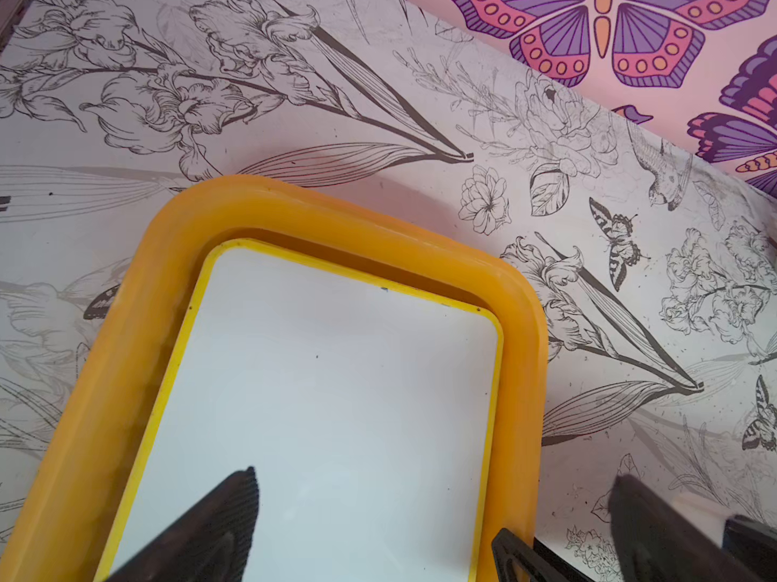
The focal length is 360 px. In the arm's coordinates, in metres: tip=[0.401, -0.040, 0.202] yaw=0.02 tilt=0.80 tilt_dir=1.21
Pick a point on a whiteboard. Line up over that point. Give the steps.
Whiteboard: pixel (332, 371)
Where the gripper would land: (351, 433)
Error right in the picture ≈ -0.014 m
Error up in the picture ≈ 0.037 m
Picture right, in the arm's axes = (cos(yaw), sin(yaw)) = (cos(0.02), sin(0.02)) = (1.000, 0.020)
Picture up, in the arm's axes = (-sin(yaw), cos(yaw)) = (-0.020, 1.000)
Move = error right × picture right + error up × picture up = -0.014 × (1.000, 0.020) + 0.037 × (-0.020, 1.000) = (-0.015, 0.037) m
Target = tip + move = (0.401, -0.040) + (-0.015, 0.037) = (0.386, -0.003) m
Distance to move = √((-0.015)² + 0.037²) = 0.040 m
Lined up before moving (within 0.02 m)? 0.040 ≥ 0.02, so no
